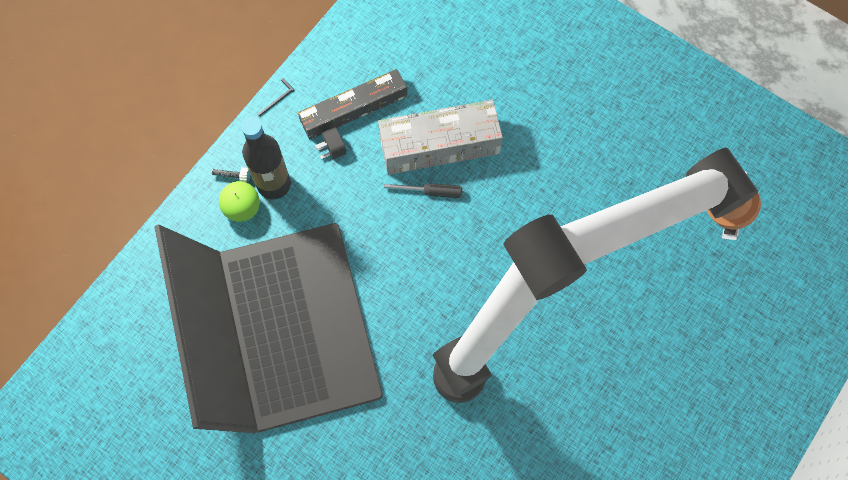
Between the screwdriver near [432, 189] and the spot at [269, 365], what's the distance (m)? 0.40
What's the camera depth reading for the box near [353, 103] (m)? 1.61
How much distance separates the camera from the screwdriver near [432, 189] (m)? 1.58
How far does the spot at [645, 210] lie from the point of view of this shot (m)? 1.09
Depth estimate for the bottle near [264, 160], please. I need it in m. 1.45
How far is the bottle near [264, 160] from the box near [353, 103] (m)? 0.23
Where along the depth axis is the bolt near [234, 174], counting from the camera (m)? 1.59
